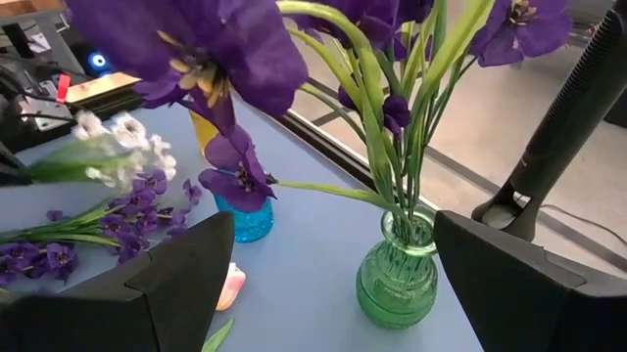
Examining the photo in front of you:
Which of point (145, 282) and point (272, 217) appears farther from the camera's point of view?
point (272, 217)

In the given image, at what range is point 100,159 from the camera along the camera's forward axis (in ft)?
1.251

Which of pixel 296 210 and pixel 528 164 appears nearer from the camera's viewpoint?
pixel 296 210

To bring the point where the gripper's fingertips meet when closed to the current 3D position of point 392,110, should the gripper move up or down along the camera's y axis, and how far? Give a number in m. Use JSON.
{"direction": "up", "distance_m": 0.049}

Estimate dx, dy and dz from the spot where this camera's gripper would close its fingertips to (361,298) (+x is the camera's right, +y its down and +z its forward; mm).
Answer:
(37, 102, 196)

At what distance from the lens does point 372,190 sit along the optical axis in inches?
17.64

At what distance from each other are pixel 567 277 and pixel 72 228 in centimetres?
44.9

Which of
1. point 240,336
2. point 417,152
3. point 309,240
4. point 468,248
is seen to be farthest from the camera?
point 309,240

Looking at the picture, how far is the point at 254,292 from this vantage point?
1.132ft

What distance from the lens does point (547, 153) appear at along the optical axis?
3.564 feet

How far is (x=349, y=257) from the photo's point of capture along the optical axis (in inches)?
14.77

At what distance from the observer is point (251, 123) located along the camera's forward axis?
567 millimetres

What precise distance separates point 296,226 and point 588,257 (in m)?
1.514

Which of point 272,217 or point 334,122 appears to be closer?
point 272,217

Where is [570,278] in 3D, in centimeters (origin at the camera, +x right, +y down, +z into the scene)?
(5.2, 2.1, 6.3)

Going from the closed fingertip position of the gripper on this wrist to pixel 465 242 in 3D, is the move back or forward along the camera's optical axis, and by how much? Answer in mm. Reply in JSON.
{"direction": "back", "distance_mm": 19}

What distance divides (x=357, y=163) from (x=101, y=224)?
1.095 feet

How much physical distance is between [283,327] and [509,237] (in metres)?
0.285

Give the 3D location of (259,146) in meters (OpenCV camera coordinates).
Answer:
(-0.086, -0.044, 0.522)

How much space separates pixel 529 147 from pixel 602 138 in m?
1.176

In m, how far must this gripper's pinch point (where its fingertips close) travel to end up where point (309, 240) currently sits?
0.291

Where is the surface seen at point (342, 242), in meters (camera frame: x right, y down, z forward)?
(0.038, 0.086, 0.390)

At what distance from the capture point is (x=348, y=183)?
1.510ft

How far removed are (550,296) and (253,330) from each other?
30.5 cm

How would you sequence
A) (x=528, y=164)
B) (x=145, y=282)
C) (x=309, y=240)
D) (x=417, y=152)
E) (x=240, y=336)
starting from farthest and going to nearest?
(x=528, y=164), (x=309, y=240), (x=240, y=336), (x=417, y=152), (x=145, y=282)

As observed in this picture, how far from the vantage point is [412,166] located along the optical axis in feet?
0.602

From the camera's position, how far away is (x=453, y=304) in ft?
1.089
